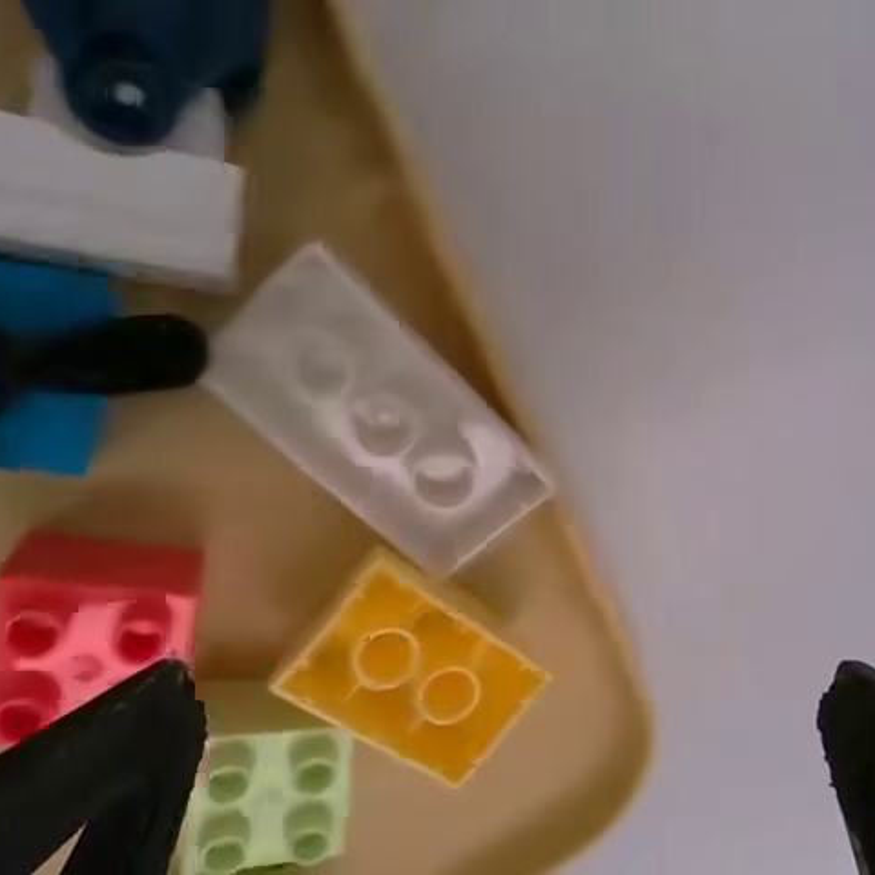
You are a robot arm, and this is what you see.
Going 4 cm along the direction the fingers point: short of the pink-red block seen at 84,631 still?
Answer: no
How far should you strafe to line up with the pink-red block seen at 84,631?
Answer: Approximately 7.2 cm left.
